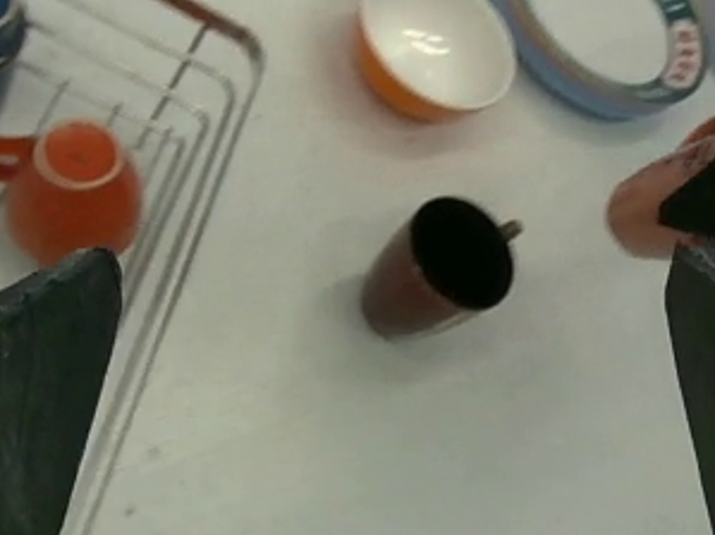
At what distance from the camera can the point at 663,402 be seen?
640 mm

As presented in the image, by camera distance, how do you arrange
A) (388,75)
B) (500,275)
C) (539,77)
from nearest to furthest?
(500,275) < (388,75) < (539,77)

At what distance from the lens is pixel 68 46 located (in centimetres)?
54.3

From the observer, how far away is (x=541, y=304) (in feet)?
2.052

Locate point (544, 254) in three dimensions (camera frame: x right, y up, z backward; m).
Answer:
(0.130, 0.010, -0.645)

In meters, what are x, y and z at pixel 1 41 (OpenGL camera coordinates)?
(-0.157, 0.101, -0.417)

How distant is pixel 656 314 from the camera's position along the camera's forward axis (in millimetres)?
672

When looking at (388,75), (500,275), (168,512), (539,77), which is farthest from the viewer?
(539,77)

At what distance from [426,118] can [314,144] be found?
0.080 metres

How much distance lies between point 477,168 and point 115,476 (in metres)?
0.318

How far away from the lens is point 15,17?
0.421m

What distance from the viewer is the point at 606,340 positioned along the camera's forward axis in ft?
2.099

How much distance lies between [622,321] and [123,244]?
35.8cm

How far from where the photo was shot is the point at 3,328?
113mm

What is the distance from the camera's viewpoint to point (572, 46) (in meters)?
0.709

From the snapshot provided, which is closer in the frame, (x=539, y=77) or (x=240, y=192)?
(x=240, y=192)

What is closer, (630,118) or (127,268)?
(127,268)

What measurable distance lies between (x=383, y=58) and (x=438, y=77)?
0.044m

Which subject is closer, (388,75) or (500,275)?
(500,275)

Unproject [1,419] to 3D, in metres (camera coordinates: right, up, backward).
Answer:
(-0.041, -0.017, -0.113)

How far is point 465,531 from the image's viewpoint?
0.536 meters

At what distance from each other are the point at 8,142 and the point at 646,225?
12.78 inches

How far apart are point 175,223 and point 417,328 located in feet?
0.480
